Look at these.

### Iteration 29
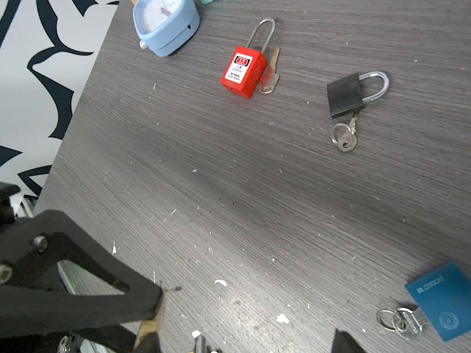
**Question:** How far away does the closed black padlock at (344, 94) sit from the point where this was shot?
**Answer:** 9.1 inches

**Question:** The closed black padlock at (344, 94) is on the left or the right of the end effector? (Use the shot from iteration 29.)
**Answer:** Right


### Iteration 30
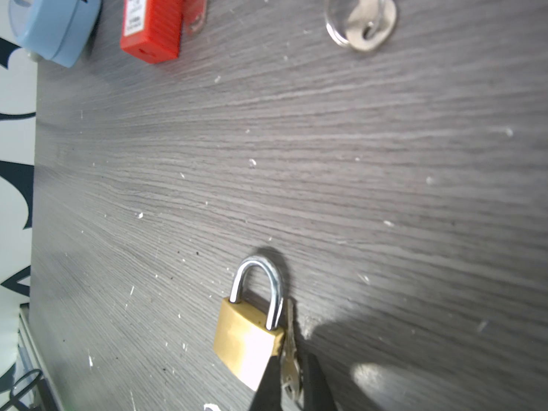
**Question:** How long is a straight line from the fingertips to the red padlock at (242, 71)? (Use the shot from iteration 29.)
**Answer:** 10.7 inches

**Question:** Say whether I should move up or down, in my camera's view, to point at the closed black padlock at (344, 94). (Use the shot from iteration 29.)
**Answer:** Up

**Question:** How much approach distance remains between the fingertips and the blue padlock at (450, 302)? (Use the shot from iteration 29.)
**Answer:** 2.2 inches

